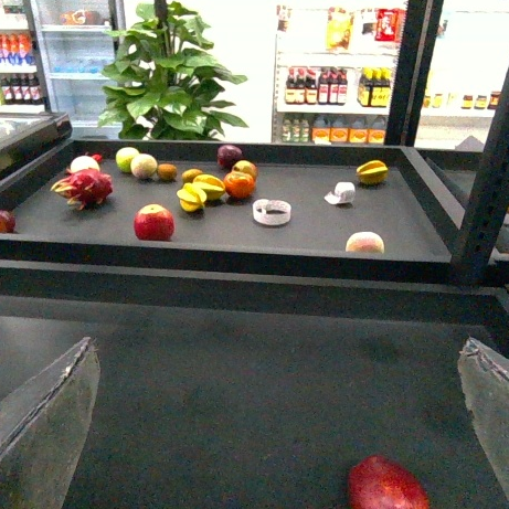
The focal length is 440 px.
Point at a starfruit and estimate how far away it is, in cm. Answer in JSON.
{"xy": [372, 172], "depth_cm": 131.7}
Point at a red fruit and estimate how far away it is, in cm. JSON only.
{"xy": [380, 484], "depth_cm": 46.5}
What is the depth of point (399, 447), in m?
0.567
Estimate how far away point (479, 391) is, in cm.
9.1
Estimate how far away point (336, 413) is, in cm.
61.7
